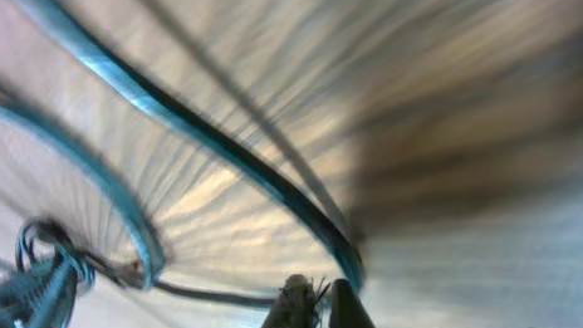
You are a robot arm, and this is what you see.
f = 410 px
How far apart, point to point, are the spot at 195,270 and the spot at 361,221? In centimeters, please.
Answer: Estimated: 15.6cm.
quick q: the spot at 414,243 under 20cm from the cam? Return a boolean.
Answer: true
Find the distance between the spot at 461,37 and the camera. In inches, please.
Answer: Roughly 1.8in.
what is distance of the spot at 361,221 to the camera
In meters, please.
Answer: Roughly 0.089m from the viewpoint.
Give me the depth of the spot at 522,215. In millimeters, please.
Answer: Estimated at 60mm.
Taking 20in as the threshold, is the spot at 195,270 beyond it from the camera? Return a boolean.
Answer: false
